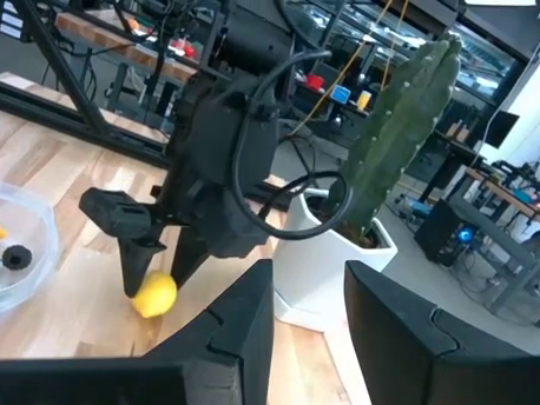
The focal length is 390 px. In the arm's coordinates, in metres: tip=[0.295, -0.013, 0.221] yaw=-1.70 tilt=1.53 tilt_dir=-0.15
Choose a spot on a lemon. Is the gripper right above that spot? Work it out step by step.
Lemon: pixel (153, 296)
Spot straight below the gripper: below the picture
Gap right in the picture ≈ -0.052 m
Gap up in the picture ≈ 0.207 m
Picture right, in the arm's axes = (cos(yaw), sin(yaw)) = (cos(-1.70), sin(-1.70)) = (-0.129, -0.992)
Picture up, in the arm's axes = (-sin(yaw), cos(yaw)) = (0.992, -0.129)
Move = gap right · picture right + gap up · picture up = -0.052 · (-0.129, -0.992) + 0.207 · (0.992, -0.129) = (0.212, 0.025) m
Target = tip + move = (0.295, -0.013) + (0.212, 0.025) = (0.507, 0.012) m
Length of the move = √(0.212² + 0.025²) = 0.213 m
Lined up (within 0.02 m)? 0.213 ≥ 0.02, so no
